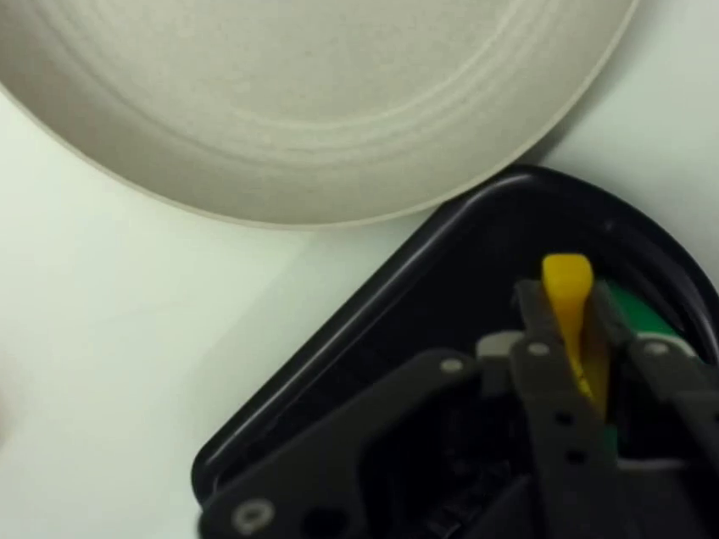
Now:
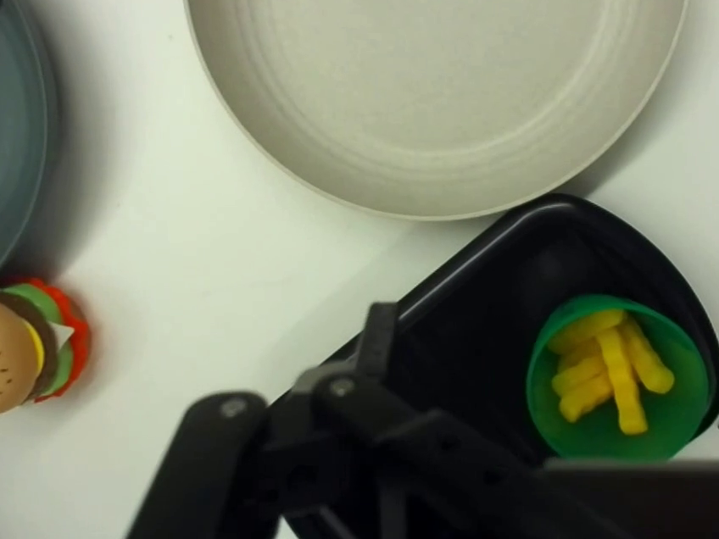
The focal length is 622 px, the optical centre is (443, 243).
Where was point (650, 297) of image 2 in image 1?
[638, 271]
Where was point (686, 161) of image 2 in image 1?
[677, 87]
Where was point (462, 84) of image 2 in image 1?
[362, 20]
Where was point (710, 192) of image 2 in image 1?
[711, 124]
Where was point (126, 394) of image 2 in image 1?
[28, 451]
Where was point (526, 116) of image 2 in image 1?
[457, 56]
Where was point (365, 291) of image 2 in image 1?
[288, 300]
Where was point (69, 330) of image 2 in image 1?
out of view
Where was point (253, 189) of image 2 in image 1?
[111, 196]
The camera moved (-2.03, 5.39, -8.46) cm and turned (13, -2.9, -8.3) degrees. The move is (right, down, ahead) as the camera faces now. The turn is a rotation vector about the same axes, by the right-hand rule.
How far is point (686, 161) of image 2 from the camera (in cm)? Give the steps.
Same point in image 1: (677, 87)
Lens distortion: small
Corrected for the turn = (677, 87) rotated by (-13, 2.9, 8.3) degrees = (717, 266)
Disparity in y = 266 − 161 = 105 px
Pixels from centre = 266 − 243 = 23 px
Depth = (focal length × move down − pixels from centre × move ahead) / disparity = (622 × 5.39 − 23 × (-8.46)) / 105 = (3352.58 − (-194.58)) / 105 = 3547.16 / 105 = 33.8 cm
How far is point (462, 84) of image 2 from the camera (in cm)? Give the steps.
Same point in image 1: (362, 20)
Lens distortion: small
Corrected for the turn = (362, 20) rotated by (-13, 2.9, 8.3) degrees = (419, 163)
Disparity in y = 163 − 84 = 79 px
Pixels from centre = 163 − 243 = -80 px
Depth = (focal length × move down − pixels from centre × move ahead) / disparity = (622 × 5.39 − (-80) × (-8.46)) / 79 = (3352.58 − 676.8) / 79 = 2675.78 / 79 = 33.9 cm
